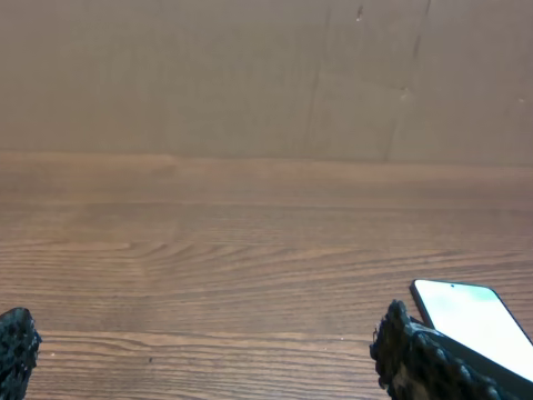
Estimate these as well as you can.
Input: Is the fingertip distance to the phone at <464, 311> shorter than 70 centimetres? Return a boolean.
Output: true
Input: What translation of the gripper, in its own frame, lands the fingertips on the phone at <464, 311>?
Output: 22.6 centimetres right; 15.9 centimetres down; 17.4 centimetres forward
